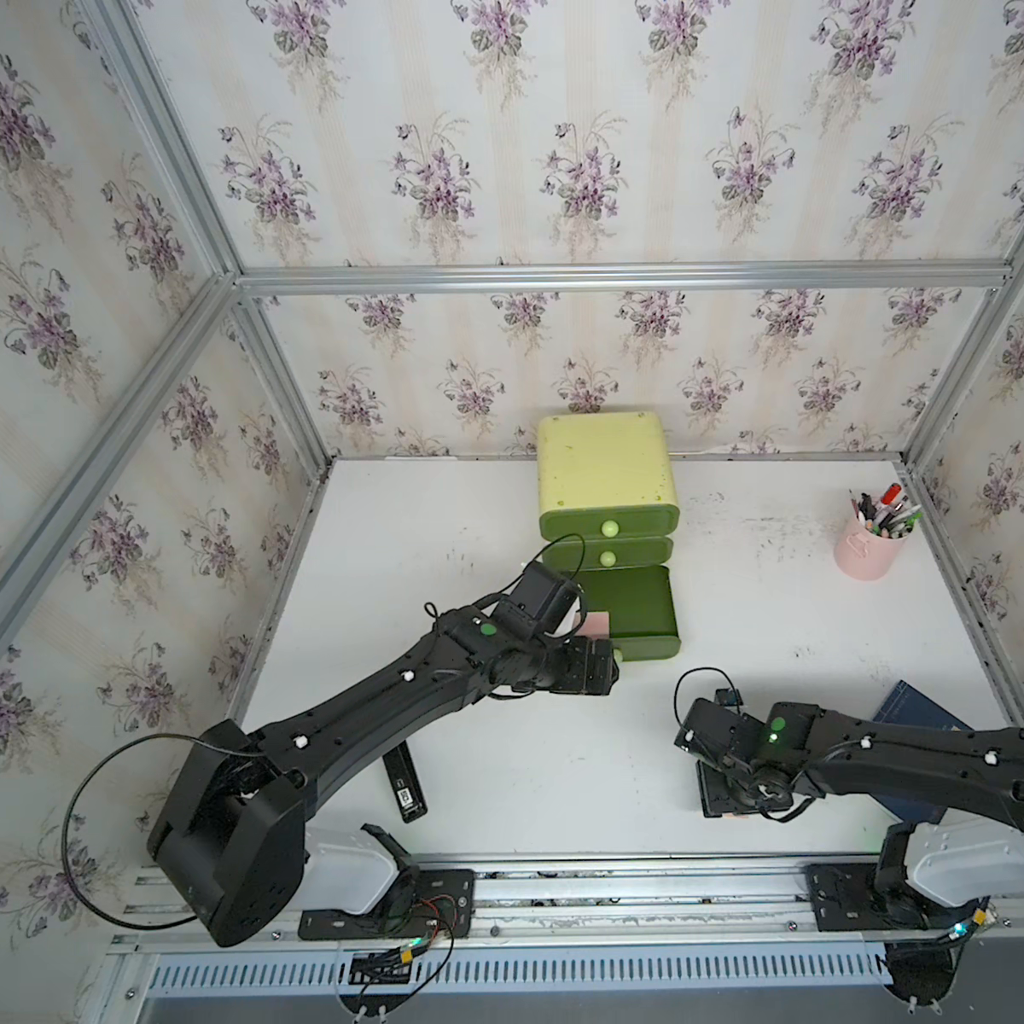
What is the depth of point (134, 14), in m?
0.722
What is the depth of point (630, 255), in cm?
97.3
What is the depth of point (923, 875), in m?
0.614
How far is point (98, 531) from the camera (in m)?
0.728
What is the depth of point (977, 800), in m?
0.478
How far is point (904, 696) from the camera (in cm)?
91.4
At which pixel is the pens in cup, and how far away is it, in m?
(891, 514), 1.012 m
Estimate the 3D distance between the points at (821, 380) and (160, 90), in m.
1.065
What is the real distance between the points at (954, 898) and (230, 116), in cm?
122.9
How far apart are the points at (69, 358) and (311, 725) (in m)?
0.544
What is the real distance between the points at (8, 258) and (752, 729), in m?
0.885
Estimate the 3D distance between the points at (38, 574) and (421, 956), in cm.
56.6
